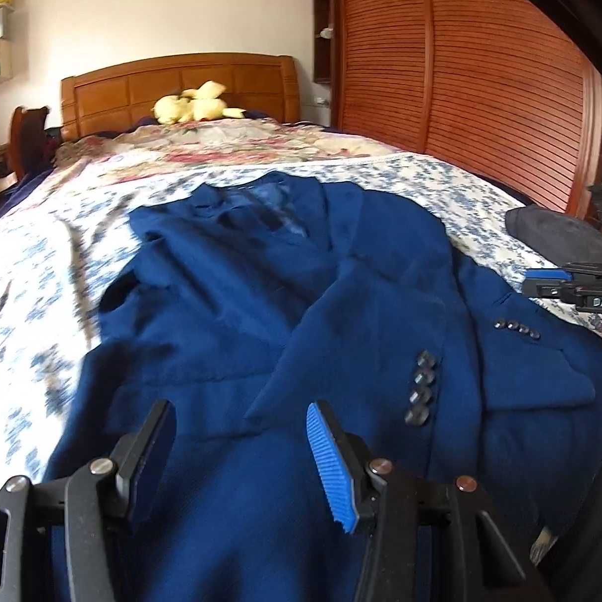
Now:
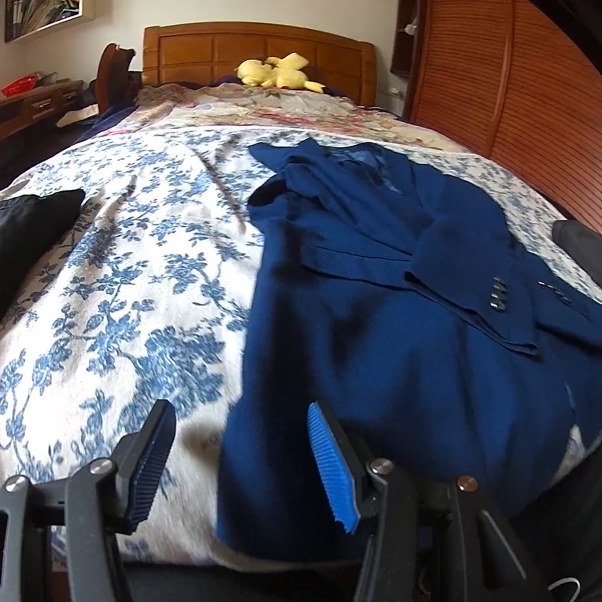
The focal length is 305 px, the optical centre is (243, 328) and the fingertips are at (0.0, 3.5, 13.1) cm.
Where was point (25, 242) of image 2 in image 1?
out of view
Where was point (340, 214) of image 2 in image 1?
[198, 306]
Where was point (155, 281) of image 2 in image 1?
out of view
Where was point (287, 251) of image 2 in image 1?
[86, 413]
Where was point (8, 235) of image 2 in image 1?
out of view
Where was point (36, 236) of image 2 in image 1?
out of view
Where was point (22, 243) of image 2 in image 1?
out of view
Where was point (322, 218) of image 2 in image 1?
[178, 314]
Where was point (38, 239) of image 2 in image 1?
out of view
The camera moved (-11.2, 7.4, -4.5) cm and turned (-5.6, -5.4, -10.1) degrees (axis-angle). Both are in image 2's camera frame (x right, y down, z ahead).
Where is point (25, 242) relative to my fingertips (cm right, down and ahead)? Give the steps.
Match in image 1: out of view, so can't triangulate
Depth by eye ≈ 21.7 cm
Right of the camera ≈ -20.0 cm
Down from the camera ≈ -7.8 cm
Offset = (right, down, depth) - fingertips = (-20.0, -7.8, 21.7) - (0.0, 3.5, 13.1) = (-20.0, -11.3, 8.6) cm
Between the fingers? no
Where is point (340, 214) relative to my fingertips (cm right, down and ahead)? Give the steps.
Match in image 1: (198, 306)
Lens distortion: too large to triangulate
Depth by eye ≈ 29.9 cm
Right of the camera ≈ 10.4 cm
Down from the camera ≈ -12.2 cm
Offset = (right, down, depth) - fingertips = (10.4, -12.2, 29.9) - (0.0, 3.5, 13.1) = (10.4, -15.7, 16.8) cm
Between the fingers? no
